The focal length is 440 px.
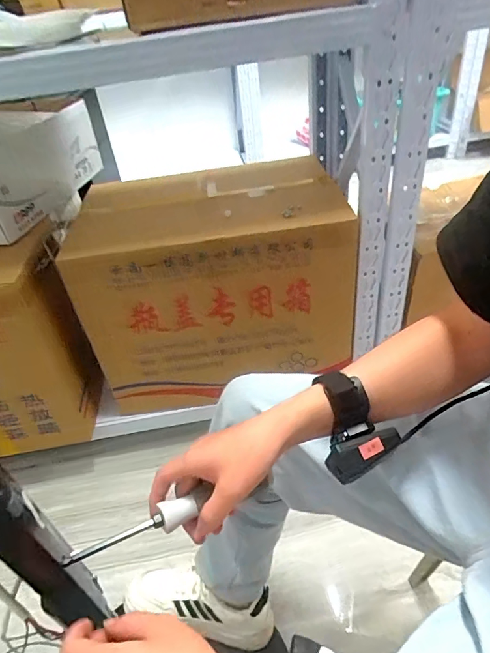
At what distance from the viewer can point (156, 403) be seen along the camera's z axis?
113.3 cm

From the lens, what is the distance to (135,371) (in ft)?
3.472

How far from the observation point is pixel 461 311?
402 mm

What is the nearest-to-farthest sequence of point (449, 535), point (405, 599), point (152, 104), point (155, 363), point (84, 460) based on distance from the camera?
point (449, 535) < point (405, 599) < point (155, 363) < point (84, 460) < point (152, 104)

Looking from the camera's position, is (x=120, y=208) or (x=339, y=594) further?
(x=120, y=208)

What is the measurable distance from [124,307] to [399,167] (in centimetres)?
60.2

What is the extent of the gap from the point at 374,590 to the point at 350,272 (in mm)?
655

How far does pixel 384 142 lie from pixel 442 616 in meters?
0.686

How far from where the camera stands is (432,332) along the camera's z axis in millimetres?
415

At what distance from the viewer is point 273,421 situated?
38.2 centimetres

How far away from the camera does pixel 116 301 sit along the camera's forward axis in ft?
2.995

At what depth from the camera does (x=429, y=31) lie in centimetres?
63.4

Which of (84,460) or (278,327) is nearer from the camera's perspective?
(278,327)

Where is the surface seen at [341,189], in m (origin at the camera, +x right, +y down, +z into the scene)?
(0.218, -0.309, 0.987)

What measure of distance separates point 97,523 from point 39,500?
17.5 cm

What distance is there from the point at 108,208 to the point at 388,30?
0.688 m

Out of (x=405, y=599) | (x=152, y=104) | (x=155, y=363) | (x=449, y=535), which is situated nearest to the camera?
(x=449, y=535)

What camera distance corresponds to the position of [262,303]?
3.095 feet

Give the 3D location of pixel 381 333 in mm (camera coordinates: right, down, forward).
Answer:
(320, 16, 1022)

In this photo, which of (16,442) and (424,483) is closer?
(424,483)

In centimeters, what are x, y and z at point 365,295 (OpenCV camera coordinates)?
(26.3, -6.8, 95.3)

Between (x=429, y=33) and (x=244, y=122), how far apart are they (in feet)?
6.162

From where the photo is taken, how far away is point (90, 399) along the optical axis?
1084 mm
